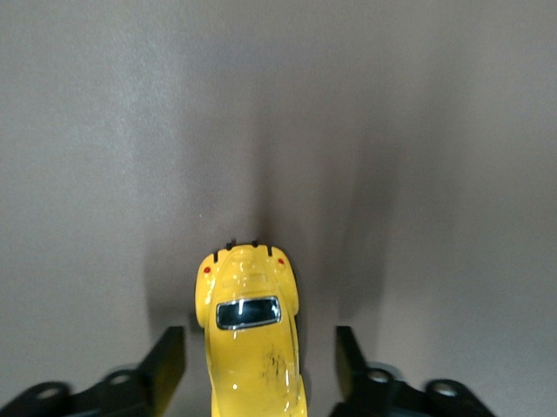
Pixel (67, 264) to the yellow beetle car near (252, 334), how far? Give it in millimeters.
90 mm

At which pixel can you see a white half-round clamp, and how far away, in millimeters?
I don't see the white half-round clamp anywhere in the frame.

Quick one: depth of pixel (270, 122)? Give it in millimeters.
147 mm

